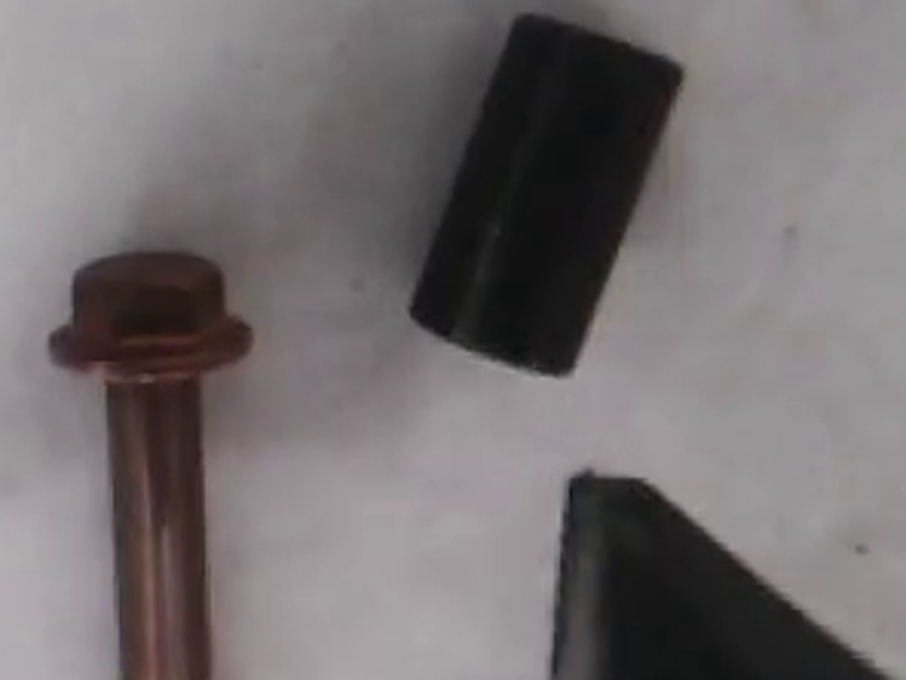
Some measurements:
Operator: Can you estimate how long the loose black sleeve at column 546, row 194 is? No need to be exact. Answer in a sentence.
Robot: I make the loose black sleeve at column 546, row 194 about 32 mm.
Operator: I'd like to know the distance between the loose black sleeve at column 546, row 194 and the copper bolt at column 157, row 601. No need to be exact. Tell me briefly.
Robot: Estimated: 55 mm.
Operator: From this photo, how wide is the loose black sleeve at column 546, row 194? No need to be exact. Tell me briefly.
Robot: Best guess: 17 mm.
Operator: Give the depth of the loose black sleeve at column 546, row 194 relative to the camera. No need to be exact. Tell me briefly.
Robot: It's about 142 mm away.
